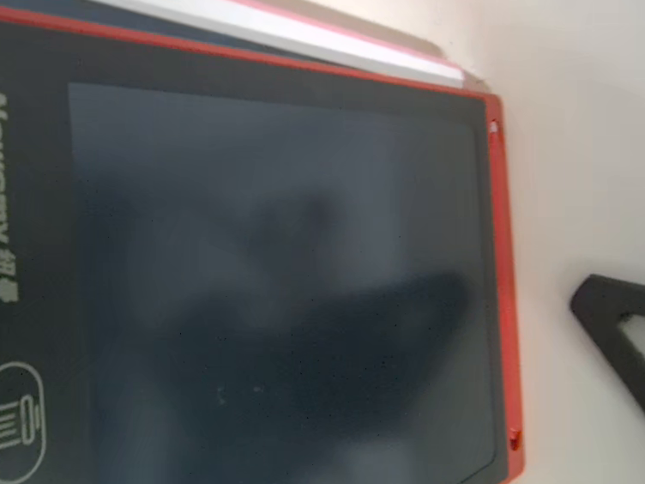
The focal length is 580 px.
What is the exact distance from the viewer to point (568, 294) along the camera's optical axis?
0.24 meters

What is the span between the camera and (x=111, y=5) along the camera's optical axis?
125 millimetres

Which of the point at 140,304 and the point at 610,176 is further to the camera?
the point at 610,176

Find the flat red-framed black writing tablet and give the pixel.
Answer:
(220, 319)

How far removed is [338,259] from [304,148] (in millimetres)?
32

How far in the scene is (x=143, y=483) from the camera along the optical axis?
0.399 feet

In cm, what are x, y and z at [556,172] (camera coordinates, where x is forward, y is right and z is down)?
(23.8, 8.0, -2.5)

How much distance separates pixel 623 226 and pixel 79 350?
19.1cm

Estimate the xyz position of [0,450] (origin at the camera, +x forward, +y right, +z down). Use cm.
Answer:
(9.7, -5.9, 3.6)

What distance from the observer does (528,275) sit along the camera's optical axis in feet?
0.81

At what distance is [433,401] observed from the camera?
0.686 ft

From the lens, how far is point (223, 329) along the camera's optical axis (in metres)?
0.14

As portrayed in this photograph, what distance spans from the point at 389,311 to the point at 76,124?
0.378ft

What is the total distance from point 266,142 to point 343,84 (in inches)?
1.50

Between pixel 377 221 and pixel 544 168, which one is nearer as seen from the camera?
pixel 377 221

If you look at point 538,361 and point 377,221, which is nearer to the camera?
point 377,221

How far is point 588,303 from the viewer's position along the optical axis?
9.21 inches

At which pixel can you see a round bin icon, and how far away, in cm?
(14, 422), 9.9 cm

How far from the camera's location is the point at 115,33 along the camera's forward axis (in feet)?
0.38
